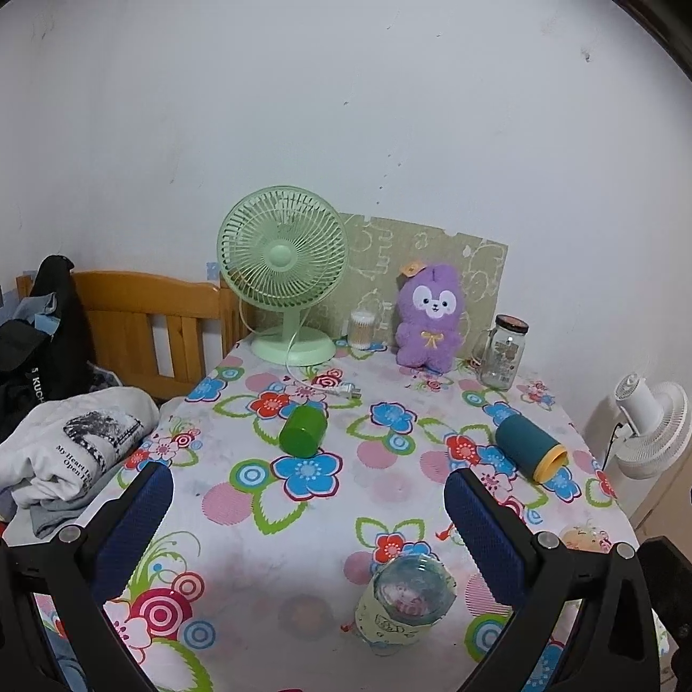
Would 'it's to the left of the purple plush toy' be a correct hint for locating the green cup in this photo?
Yes.

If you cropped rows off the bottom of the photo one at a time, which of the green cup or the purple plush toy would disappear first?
The green cup.

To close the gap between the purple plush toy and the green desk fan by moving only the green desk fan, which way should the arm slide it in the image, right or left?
Right.

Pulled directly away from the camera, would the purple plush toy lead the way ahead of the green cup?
Yes.

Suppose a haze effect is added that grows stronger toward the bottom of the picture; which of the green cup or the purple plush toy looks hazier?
The green cup.

